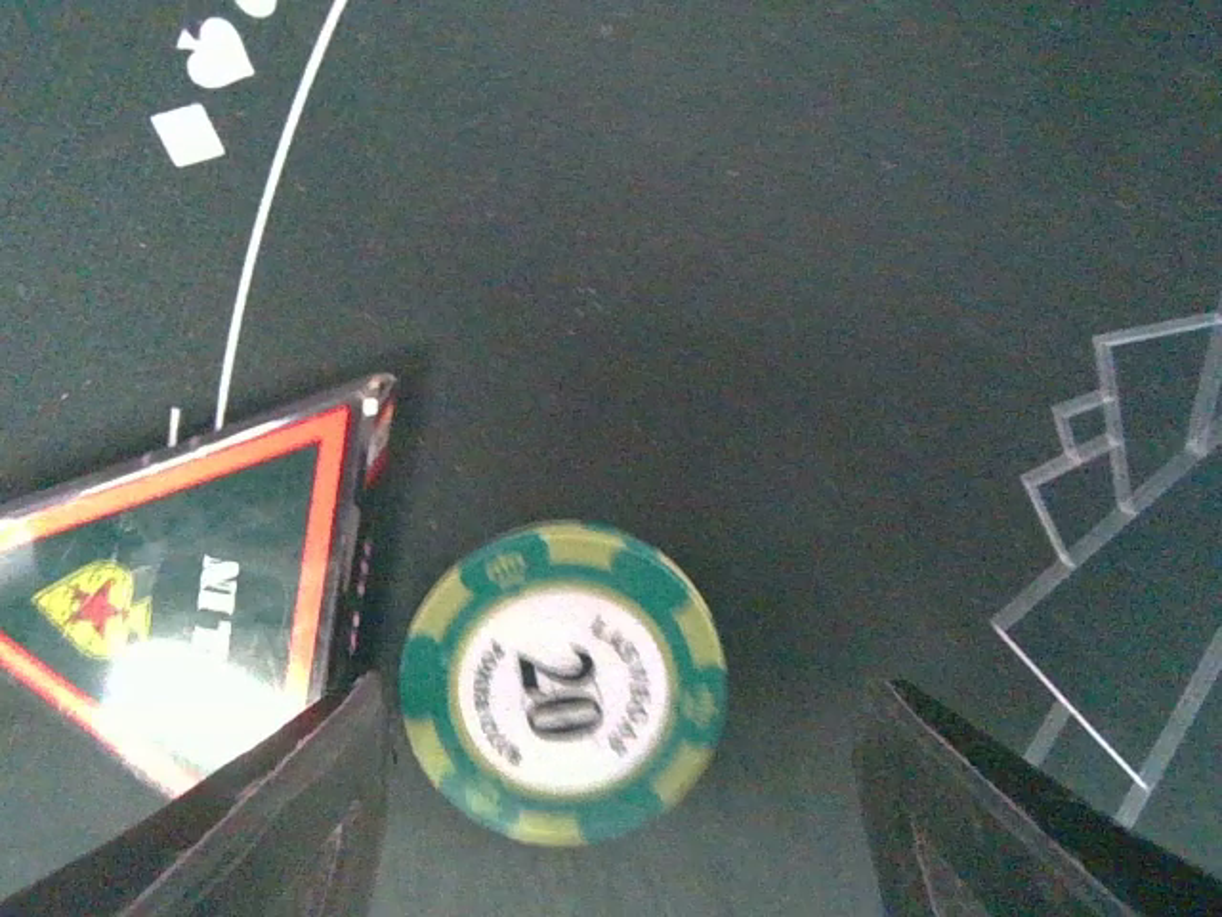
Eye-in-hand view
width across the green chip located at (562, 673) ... 40mm
